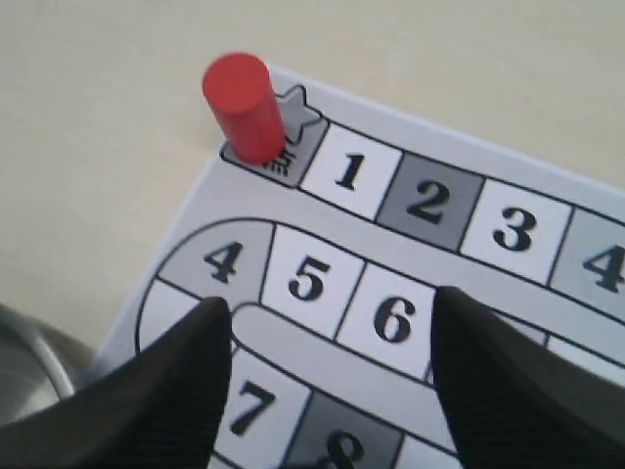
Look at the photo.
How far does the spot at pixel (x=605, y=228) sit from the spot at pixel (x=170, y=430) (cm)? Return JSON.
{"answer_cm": 24.8}
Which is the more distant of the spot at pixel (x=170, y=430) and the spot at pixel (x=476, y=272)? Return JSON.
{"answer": "spot at pixel (x=476, y=272)"}
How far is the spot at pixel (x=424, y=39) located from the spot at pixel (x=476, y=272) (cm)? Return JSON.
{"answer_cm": 15.1}
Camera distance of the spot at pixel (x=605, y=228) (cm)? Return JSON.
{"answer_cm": 25.3}
